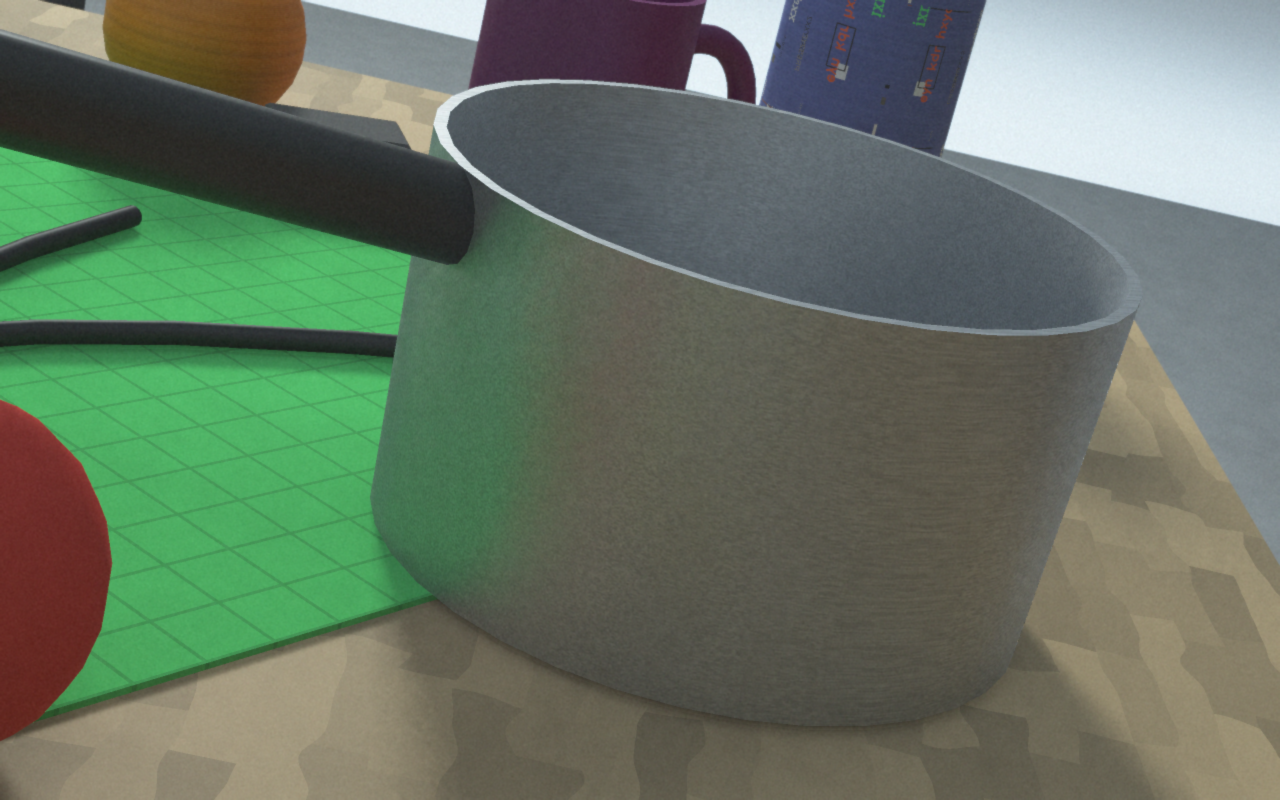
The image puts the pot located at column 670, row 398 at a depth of 45 centimetres.
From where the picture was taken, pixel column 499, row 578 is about 48 centimetres away.
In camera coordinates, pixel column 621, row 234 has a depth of 60 centimetres.
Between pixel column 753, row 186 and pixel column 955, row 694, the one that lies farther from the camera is pixel column 753, row 186.
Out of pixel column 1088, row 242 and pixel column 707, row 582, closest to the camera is pixel column 707, row 582.
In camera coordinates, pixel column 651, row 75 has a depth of 67 centimetres.
